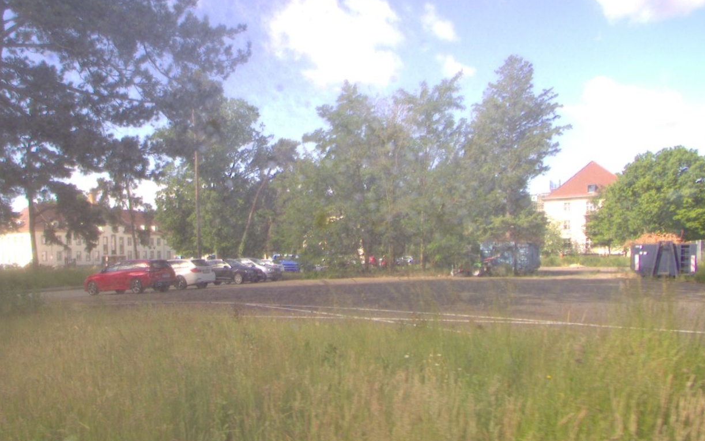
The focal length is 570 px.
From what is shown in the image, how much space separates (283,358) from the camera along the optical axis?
16.3 ft

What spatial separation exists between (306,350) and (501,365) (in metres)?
2.04

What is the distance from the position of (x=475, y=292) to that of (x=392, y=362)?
13.6 meters

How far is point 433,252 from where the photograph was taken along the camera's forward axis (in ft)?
101

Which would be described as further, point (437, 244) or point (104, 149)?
point (437, 244)

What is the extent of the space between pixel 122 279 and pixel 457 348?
20775 mm

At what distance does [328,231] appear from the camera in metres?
30.4

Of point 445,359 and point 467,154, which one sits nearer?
point 445,359

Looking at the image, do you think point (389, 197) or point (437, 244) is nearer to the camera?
point (437, 244)

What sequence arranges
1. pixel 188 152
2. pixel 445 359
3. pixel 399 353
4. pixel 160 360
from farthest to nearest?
pixel 188 152, pixel 399 353, pixel 160 360, pixel 445 359

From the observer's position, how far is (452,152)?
95.7 feet

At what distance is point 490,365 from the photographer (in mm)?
4775

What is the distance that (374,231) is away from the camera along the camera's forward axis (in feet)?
103

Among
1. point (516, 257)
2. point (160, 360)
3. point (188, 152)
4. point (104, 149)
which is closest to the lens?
point (160, 360)

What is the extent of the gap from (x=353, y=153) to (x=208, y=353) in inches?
981

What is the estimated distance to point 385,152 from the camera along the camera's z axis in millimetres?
31341

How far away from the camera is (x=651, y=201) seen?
70021mm

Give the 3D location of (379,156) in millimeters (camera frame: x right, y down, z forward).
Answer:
(1561, -3749, 35777)

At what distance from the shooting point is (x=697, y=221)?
8294 centimetres

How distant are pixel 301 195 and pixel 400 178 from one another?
6.51 meters

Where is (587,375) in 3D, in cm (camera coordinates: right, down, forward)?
(187, 120, 474)

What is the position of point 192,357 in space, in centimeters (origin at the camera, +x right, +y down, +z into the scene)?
(-156, 128, 531)

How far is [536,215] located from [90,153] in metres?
73.1
